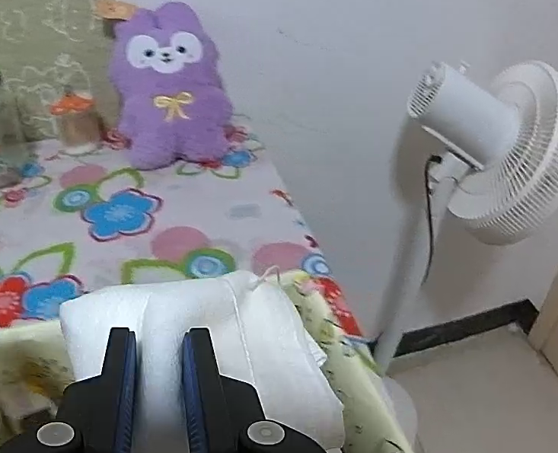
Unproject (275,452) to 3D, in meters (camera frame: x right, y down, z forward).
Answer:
(0.001, 0.039, 0.076)

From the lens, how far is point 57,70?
1.905 feet

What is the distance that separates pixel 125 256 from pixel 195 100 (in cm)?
21.9

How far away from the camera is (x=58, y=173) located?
0.535m

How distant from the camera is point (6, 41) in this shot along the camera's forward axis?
1.746 feet

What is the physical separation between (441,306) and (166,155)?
90.3cm

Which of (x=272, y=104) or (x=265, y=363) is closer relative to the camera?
(x=265, y=363)

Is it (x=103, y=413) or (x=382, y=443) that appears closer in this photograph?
(x=103, y=413)

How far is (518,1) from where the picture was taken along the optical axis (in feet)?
2.373

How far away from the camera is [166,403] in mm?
112

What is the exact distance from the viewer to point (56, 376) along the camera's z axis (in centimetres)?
21.4

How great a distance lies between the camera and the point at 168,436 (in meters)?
0.110

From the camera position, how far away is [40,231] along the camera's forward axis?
435 mm

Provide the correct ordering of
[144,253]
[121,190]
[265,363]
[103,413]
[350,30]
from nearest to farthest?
[103,413]
[265,363]
[144,253]
[121,190]
[350,30]

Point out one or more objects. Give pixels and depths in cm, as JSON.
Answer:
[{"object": "pale yellow patterned fabric bin", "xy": [351, 374], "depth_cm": 20.6}, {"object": "flower-print cloth", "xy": [161, 228], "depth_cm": 44.7}]

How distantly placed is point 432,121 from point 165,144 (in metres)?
0.366

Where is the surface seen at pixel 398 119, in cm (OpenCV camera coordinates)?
(21.5, -18.2, 79.1)

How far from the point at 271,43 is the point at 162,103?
22.5cm
